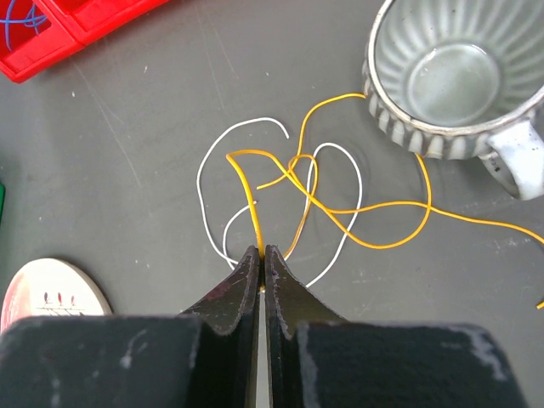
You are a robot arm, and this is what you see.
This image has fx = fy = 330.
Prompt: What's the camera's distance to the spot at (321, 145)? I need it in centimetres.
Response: About 25.8 centimetres

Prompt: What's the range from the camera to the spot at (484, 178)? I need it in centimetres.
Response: About 21.5 centimetres

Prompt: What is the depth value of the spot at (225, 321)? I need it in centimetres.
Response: About 6.9 centimetres

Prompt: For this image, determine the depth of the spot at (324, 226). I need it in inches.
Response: About 10.3 inches

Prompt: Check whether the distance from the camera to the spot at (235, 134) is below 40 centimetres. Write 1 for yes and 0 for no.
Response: 1

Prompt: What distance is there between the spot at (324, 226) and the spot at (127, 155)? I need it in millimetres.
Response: About 222 millimetres

